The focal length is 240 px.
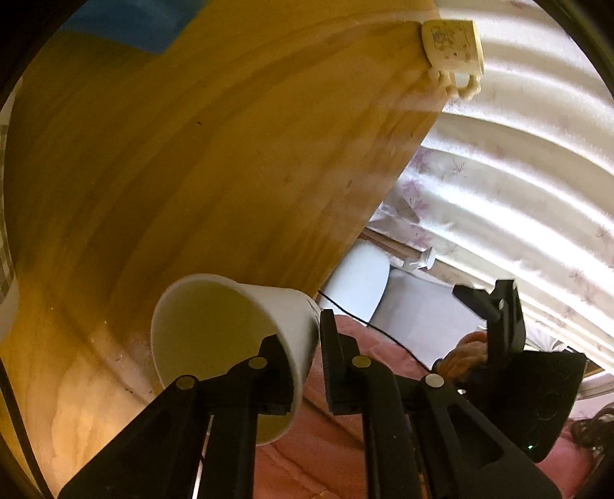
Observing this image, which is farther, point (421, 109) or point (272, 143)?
point (421, 109)

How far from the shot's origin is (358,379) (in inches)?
2.80

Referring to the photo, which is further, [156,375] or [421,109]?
[421,109]

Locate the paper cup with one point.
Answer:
[215,338]

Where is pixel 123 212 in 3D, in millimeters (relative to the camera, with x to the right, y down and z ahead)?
(-88, -21, 85)

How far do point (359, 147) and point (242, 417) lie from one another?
0.672 ft

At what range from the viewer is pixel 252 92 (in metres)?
0.11

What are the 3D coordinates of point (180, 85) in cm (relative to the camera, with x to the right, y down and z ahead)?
(-6.2, -8.3, 7.9)

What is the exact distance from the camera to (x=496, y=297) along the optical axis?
0.14 metres

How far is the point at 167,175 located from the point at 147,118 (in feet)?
0.10

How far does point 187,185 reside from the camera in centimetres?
10.5

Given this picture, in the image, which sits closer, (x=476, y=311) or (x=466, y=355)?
(x=476, y=311)

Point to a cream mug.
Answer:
[453,42]

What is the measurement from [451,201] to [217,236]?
857 mm

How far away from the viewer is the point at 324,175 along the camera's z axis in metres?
0.17

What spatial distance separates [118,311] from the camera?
96 mm

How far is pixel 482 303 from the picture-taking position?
128 mm

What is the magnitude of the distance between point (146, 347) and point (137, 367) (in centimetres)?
1.9

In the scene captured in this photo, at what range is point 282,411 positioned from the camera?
6.6 centimetres
